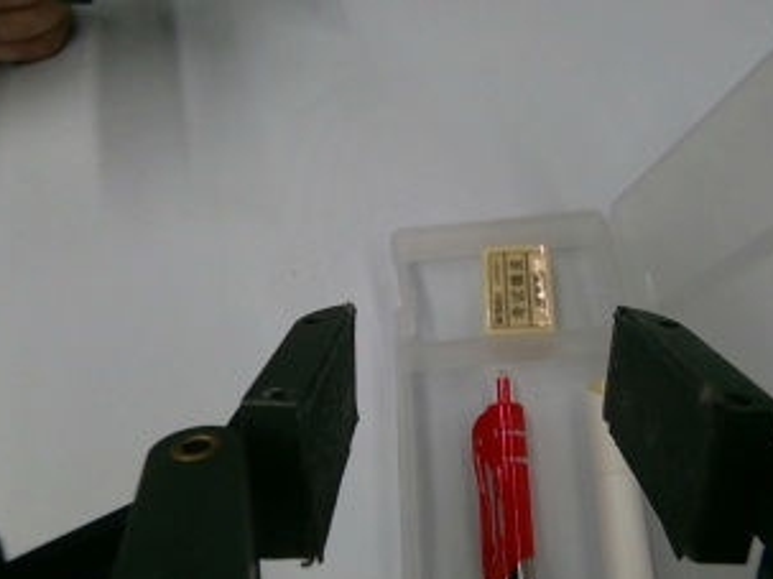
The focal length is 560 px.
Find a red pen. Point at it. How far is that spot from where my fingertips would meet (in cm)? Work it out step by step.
Where the fingertips would meet: at (471, 338), depth ≈ 11.2 cm
Red pen: at (501, 468), depth ≈ 15.8 cm
Forward = object depth - fingertip depth = 15.8 - 11.2 = 4.6 cm
Right of the fingertips ≈ 1.2 cm
Down from the fingertips ≈ 4.0 cm
Distance = √(forward² + right² + down²) = √(4.6² + 1.2² + 4.0²) = 6.2 cm
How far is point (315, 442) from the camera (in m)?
0.073
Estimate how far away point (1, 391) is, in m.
0.196
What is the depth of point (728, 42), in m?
0.239
